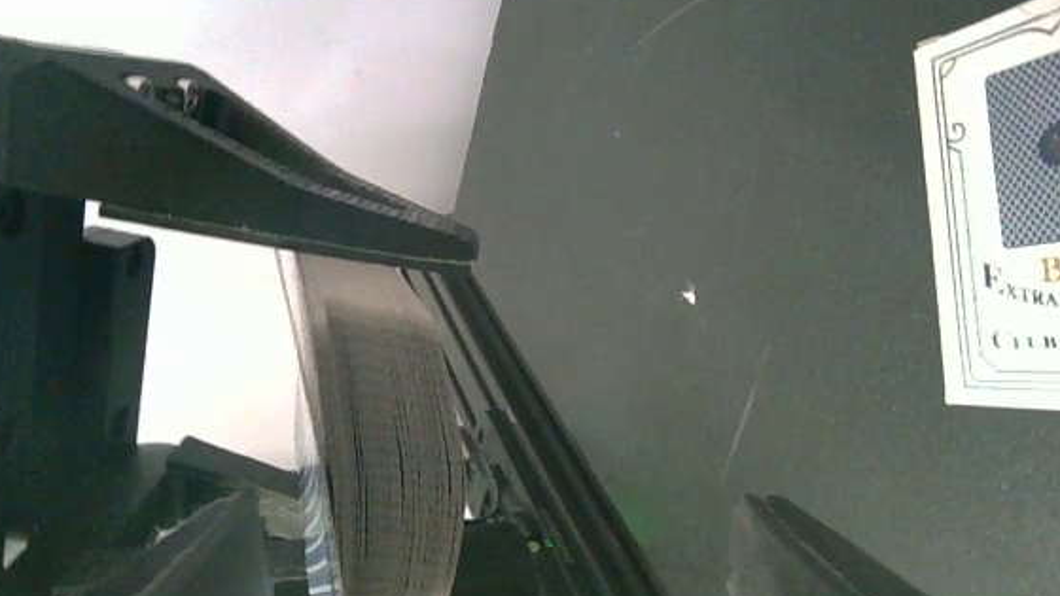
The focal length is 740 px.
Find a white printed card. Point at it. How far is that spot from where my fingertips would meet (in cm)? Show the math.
Where the fingertips would meet: at (500, 534), depth: about 9.6 cm
White printed card: at (1015, 199), depth: about 16.1 cm
Forward = object depth - fingertip depth = 16.1 - 9.6 = 6.5 cm
Right of the fingertips: about 11.5 cm
Down from the fingertips: about -5.0 cm
Distance = sqrt(forward^2 + right^2 + down^2) = sqrt(6.5^2 + 11.5^2 + (-5.0)^2) = 14.1 cm
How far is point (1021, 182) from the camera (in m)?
0.160
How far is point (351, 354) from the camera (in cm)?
10.9
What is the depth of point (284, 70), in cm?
52.5
